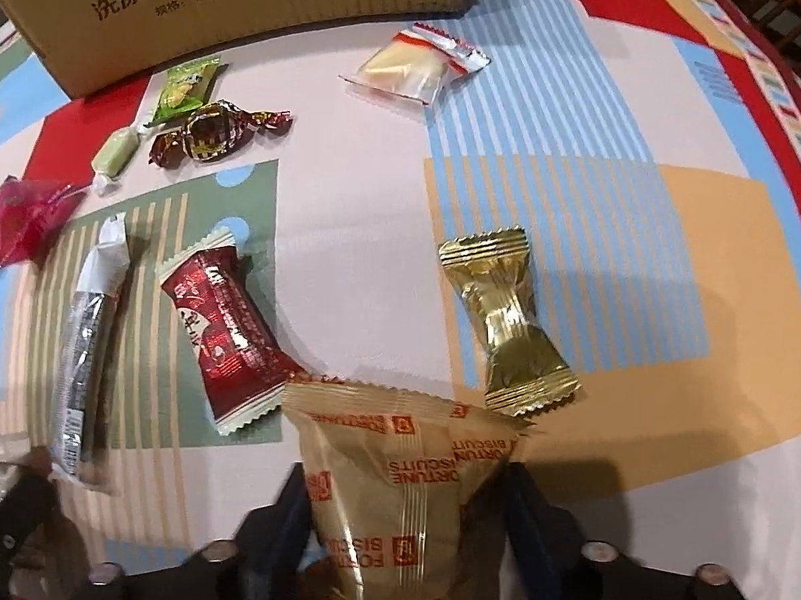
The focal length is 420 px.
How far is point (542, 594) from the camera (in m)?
0.075
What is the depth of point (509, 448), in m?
0.106
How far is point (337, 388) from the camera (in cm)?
10.4
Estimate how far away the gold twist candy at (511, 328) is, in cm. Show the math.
Physical size ~ 6.1 cm
Edge pixels: (482, 233), (539, 415)
Size in the image = sqrt((539 - 482)**2 + (415 - 233)**2) = 191 px
Distance from the camera = focal length * physical size / size in the image = 420 * 6.1 / 191 = 13.4 cm
